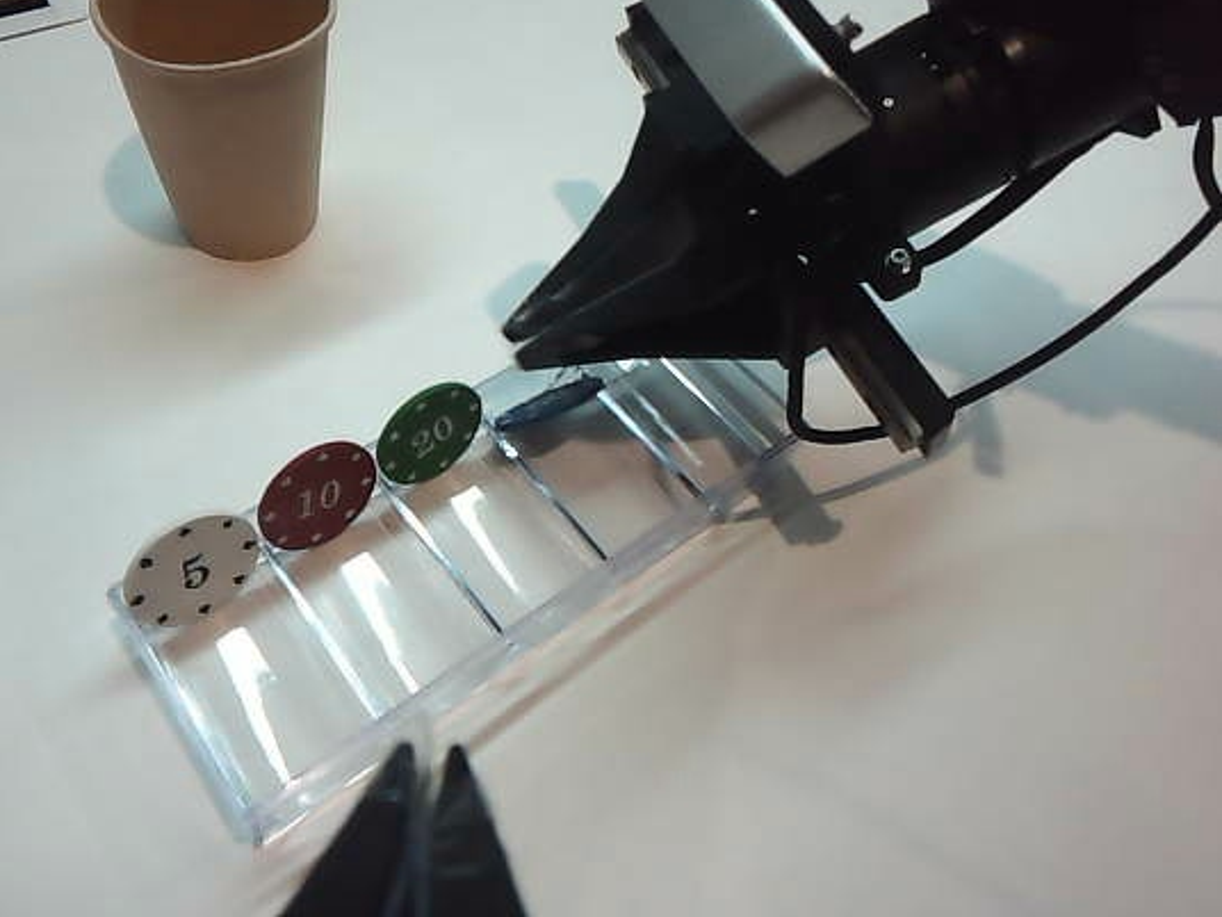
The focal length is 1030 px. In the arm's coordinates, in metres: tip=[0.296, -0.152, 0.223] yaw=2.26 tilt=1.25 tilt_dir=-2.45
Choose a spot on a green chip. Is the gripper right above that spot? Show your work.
Green chip: at (427, 436)
Spot straight below the gripper: below the image
Error right in the image ≈ -0.019 m
Error up in the image ≈ 0.164 m
Image right, in the arm's axes = (cos(yaw), sin(yaw)) = (cos(2.26), sin(2.26)) = (-0.636, 0.772)
Image up, in the arm's axes = (-sin(yaw), cos(yaw)) = (-0.772, -0.636)
Move = error right * image right + error up * image up = -0.019 * (-0.636, 0.772) + 0.164 * (-0.772, -0.636) = (-0.115, -0.119) m
Goal = tip + move = (0.296, -0.152) + (-0.115, -0.119) = (0.181, -0.271) m
Distance to move = sqrt((-0.115)^2 + (-0.119)^2) = 0.165 m
Lined up (within 0.02 m)? 0.165 >= 0.02, so no
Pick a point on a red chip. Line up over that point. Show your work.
Red chip: at (320, 489)
Spot straight below the gripper: below the image
Error right in the image ≈ -0.048 m
Error up in the image ≈ 0.140 m
Image right, in the arm's axes = (cos(yaw), sin(yaw)) = (cos(2.26), sin(2.26)) = (-0.636, 0.772)
Image up, in the arm's axes = (-sin(yaw), cos(yaw)) = (-0.772, -0.636)
Move = error right * image right + error up * image up = -0.048 * (-0.636, 0.772) + 0.140 * (-0.772, -0.636) = (-0.078, -0.126) m
Goal = tip + move = (0.296, -0.152) + (-0.078, -0.126) = (0.218, -0.278) m
Distance to move = sqrt((-0.078)^2 + (-0.126)^2) = 0.148 m
Lined up already (within 0.02 m)? 0.148 >= 0.02, so no
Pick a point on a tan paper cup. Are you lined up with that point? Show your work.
Tan paper cup: at (215, 26)
Spot straight below the gripper: below the image
Error right in the image ≈ -0.104 m
Error up in the image ≈ 0.302 m
Image right, in the arm's axes = (cos(yaw), sin(yaw)) = (cos(2.26), sin(2.26)) = (-0.636, 0.772)
Image up, in the arm's axes = (-sin(yaw), cos(yaw)) = (-0.772, -0.636)
Move = error right * image right + error up * image up = -0.104 * (-0.636, 0.772) + 0.302 * (-0.772, -0.636) = (-0.167, -0.272) m
Goal = tip + move = (0.296, -0.152) + (-0.167, -0.272) = (0.129, -0.424) m
Distance to move = sqrt((-0.167)^2 + (-0.272)^2) = 0.319 m
Lined up (within 0.02 m)? 0.319 >= 0.02, so no
